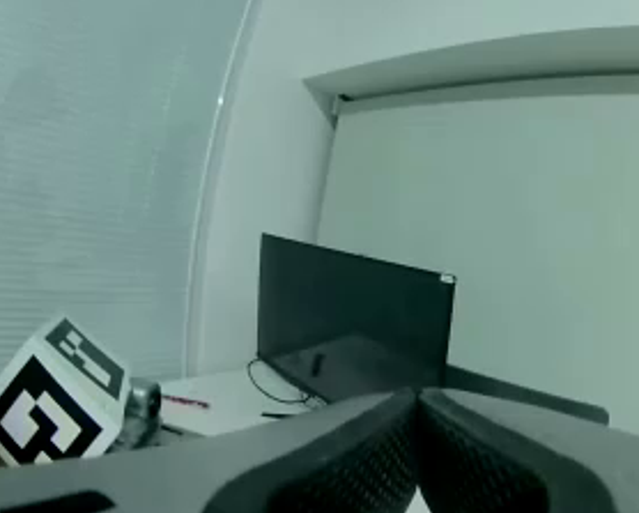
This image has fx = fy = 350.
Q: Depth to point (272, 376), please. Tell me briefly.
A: Maybe 108.3 centimeters.
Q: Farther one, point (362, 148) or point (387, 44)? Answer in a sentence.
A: It's point (362, 148).
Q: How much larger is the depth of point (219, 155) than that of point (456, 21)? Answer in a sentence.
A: It's 36.2 centimeters farther away.
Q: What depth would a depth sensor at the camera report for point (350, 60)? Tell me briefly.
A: 107.6 centimeters or so.
